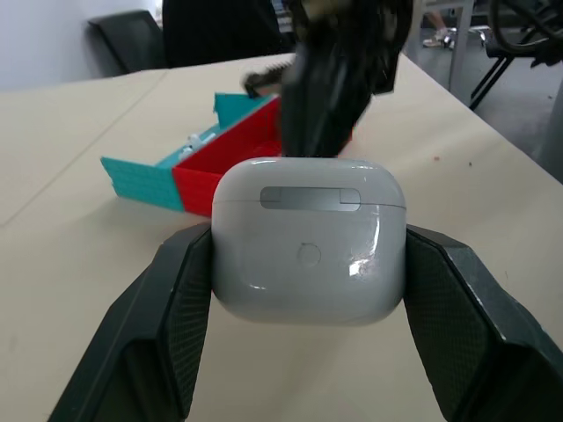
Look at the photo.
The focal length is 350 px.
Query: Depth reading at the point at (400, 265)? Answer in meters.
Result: 0.090
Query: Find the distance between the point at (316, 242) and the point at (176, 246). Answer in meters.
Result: 0.034
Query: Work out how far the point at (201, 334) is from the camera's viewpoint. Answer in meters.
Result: 0.081
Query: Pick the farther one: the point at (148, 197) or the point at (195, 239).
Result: point at (148, 197)
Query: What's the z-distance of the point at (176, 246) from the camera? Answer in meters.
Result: 0.081
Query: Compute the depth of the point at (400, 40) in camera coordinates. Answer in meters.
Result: 0.168
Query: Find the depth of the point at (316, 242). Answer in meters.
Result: 0.086
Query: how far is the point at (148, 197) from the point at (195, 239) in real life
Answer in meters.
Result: 0.242
